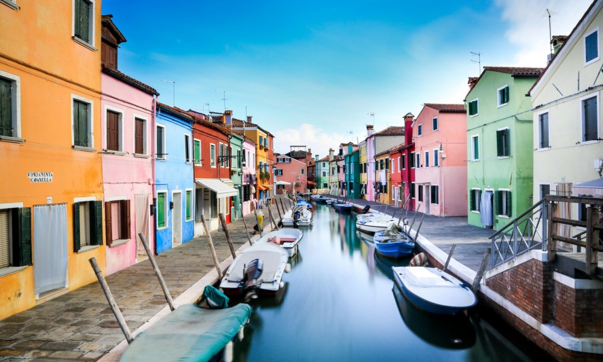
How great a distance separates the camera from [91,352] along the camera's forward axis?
5.61 meters

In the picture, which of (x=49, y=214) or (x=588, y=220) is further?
(x=49, y=214)

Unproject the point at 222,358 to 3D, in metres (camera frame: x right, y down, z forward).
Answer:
(-1.47, 3.31, 6.67)

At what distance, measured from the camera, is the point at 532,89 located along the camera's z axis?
13055 mm

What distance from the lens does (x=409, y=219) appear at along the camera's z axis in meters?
23.1

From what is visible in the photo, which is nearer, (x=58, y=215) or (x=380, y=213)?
(x=58, y=215)

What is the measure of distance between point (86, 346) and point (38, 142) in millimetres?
4454

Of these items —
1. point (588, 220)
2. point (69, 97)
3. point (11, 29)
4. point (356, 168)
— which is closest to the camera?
point (588, 220)

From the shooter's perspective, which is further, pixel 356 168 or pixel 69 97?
pixel 356 168

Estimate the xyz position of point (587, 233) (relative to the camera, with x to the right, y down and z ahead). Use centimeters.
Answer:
(451, 82, 562)

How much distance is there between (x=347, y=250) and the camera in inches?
737

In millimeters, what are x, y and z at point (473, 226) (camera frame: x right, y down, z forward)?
(8873, 2346, 18359)

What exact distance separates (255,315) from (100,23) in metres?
8.88

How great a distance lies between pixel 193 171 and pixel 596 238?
1468 centimetres

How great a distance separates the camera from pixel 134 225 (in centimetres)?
1143

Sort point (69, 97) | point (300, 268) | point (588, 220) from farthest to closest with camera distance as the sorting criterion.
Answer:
point (300, 268)
point (69, 97)
point (588, 220)

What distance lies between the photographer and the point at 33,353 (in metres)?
5.50

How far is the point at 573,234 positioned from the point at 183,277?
39.0ft

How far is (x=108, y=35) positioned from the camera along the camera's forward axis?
10625 millimetres

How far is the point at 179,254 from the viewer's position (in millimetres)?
12906

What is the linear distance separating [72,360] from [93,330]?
3.49 ft

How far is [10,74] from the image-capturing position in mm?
6902

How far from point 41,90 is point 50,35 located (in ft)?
4.31
